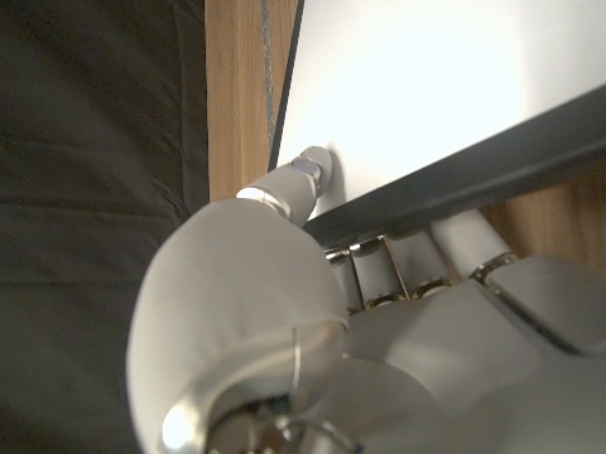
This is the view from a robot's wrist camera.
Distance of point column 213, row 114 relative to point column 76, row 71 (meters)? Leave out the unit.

0.209

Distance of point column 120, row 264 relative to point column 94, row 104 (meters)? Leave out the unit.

0.245

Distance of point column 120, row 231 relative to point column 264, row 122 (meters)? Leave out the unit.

0.307

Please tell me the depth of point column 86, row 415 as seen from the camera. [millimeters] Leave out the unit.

438

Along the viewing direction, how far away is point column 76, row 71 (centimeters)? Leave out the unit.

47.5

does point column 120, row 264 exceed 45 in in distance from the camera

No

